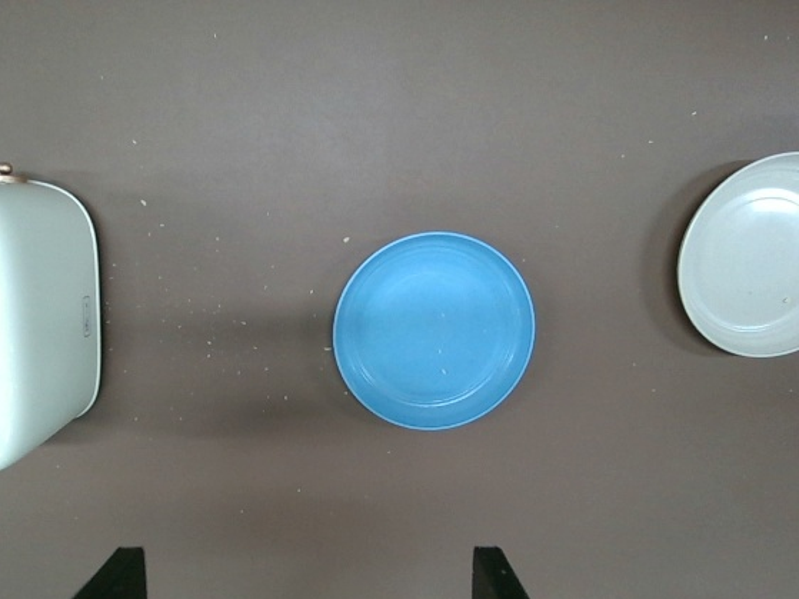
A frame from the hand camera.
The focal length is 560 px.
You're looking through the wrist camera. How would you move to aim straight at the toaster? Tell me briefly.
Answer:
Approximately 23.0 cm to the left and 12.1 cm up.
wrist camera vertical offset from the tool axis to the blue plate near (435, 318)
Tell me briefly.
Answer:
Moving 5.9 cm up aligns it.
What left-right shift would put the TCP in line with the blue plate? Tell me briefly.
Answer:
Something like 9.9 cm to the right.
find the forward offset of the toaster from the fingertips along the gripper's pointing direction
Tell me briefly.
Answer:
It's 23.2 cm.
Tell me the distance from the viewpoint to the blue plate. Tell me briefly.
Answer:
55.9 cm or so.
